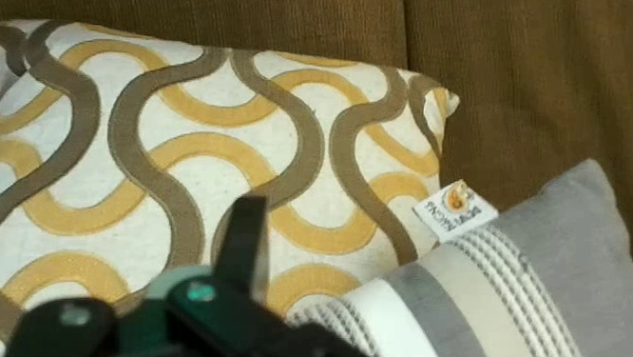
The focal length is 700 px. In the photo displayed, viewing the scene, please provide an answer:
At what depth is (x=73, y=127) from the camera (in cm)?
53.0

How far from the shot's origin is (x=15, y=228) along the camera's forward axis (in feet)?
1.601

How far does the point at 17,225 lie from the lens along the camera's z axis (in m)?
0.489

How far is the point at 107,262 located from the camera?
472mm

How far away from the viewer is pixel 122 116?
535 millimetres

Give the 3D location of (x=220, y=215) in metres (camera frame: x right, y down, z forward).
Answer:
(-0.068, 0.026, 0.496)

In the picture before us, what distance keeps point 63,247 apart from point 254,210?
14.42 inches

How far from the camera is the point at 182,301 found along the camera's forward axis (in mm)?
113

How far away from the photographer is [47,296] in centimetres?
46.1

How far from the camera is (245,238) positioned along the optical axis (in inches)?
5.40

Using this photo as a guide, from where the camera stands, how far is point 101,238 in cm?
48.0

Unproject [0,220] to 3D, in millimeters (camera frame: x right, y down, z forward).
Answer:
(-222, 29, 493)

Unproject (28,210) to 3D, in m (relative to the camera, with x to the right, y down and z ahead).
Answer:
(-0.203, 0.023, 0.494)
